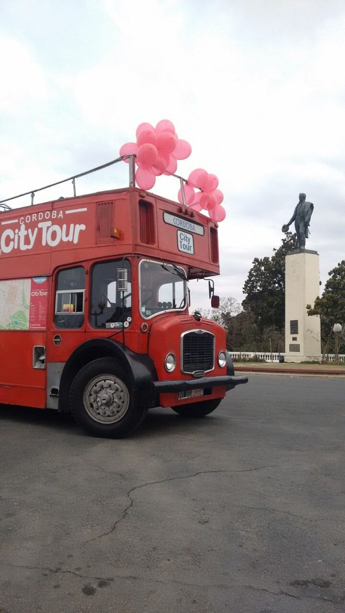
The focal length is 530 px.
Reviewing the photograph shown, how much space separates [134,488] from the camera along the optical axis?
4.72 m

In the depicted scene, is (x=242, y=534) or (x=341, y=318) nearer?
(x=242, y=534)

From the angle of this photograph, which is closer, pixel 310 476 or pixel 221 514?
pixel 221 514

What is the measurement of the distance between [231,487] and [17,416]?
539 cm

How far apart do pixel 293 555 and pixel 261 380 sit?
49.8 ft

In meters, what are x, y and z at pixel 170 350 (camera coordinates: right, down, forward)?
(-0.03, 0.60, 7.19)

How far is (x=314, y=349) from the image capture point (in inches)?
1286

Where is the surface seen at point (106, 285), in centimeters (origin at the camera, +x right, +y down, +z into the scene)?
(-94, -30, 755)

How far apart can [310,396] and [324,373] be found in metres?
10.3

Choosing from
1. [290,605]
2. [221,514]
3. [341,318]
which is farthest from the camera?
[341,318]

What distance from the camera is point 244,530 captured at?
147 inches

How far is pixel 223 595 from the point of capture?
9.27ft

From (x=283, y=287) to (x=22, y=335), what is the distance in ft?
139

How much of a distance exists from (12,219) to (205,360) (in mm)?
4004

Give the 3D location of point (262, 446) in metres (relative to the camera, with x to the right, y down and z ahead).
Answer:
(1.12, 1.74, 6.58)

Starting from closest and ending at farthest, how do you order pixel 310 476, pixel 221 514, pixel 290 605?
pixel 290 605 → pixel 221 514 → pixel 310 476

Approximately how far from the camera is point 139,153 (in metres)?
8.12

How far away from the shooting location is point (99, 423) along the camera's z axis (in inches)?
279

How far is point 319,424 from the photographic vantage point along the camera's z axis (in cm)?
836

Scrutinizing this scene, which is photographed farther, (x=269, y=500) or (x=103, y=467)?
(x=103, y=467)

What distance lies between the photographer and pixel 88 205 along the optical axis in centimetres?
786

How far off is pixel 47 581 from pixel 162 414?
21.7ft

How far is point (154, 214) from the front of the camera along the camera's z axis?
7785 millimetres
